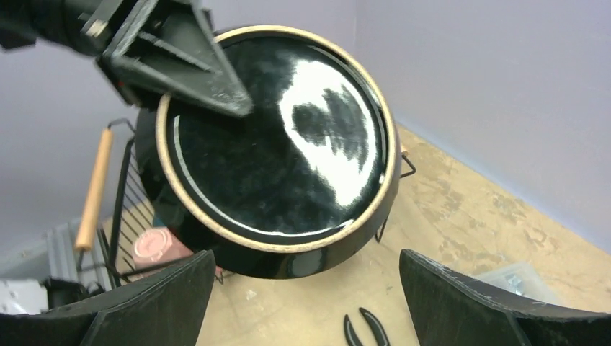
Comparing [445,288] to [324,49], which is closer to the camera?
[445,288]

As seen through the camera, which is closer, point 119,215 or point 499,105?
point 119,215

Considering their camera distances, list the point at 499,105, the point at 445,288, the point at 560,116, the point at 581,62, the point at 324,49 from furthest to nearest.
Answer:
the point at 499,105 > the point at 560,116 > the point at 581,62 > the point at 324,49 > the point at 445,288

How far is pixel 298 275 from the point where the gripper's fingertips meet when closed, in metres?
0.075

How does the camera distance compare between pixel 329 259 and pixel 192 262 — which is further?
pixel 329 259

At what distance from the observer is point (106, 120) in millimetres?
587

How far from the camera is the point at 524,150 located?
0.579m

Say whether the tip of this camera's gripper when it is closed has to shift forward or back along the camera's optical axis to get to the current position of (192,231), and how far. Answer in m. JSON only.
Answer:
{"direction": "forward", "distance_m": 0.048}

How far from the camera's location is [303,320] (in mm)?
497

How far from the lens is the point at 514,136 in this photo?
22.99 inches

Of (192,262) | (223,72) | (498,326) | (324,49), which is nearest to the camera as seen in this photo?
(498,326)

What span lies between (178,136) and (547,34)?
1.820 feet

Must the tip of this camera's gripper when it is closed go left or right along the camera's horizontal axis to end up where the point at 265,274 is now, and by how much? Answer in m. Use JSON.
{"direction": "left", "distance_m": 0.028}

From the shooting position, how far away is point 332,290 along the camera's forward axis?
20.76 inches

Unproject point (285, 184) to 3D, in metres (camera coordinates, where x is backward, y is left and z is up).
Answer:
(-0.214, 0.017, -0.005)

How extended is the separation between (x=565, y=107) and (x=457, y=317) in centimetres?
56.5

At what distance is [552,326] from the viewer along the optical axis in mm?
54

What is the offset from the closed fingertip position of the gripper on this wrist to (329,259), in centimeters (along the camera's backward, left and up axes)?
(-7.1, -1.5, -2.2)

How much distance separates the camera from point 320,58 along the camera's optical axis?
0.247m

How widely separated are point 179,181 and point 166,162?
0.014 metres

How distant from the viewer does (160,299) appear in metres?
0.089

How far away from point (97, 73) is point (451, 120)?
27.56 inches

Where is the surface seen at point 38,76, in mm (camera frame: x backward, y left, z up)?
(-493, 435, 161)

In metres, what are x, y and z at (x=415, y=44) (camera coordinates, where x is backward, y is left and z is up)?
(-0.678, -0.228, 0.289)

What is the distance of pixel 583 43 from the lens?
440 millimetres

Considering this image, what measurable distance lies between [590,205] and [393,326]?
0.398 m

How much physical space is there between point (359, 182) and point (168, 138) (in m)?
0.132
